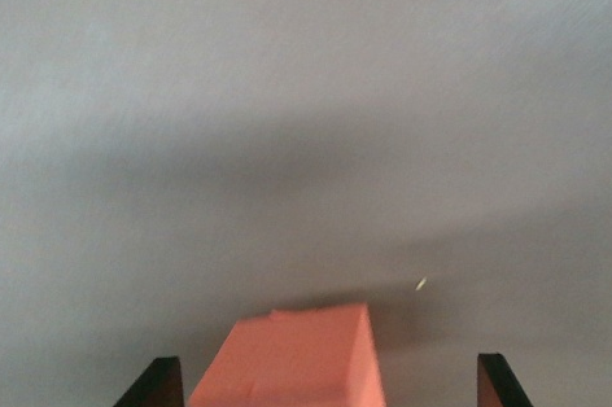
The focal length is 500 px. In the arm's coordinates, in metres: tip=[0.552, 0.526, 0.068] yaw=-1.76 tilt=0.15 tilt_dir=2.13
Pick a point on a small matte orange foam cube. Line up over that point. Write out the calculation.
Small matte orange foam cube: pixel (287, 405)
Spot straight below the gripper: (354, 279)
Gap right in the picture ≈ -0.015 m
Gap up in the picture ≈ -0.016 m
Picture right, in the arm's axes = (cos(yaw), sin(yaw)) = (cos(-1.76), sin(-1.76)) = (-0.188, -0.982)
Picture up, in the arm's axes = (-sin(yaw), cos(yaw)) = (0.982, -0.188)
Move = gap right · picture right + gap up · picture up = -0.015 · (-0.188, -0.982) + (-0.016) · (0.982, -0.188) = (-0.013, 0.018) m
Target = tip + move = (0.552, 0.526) + (-0.013, 0.018) = (0.539, 0.544) m
Length of the move = √((-0.013)² + 0.018²) = 0.022 m
Lined up before the move (within 0.02 m)? 0.022 ≥ 0.02, so no
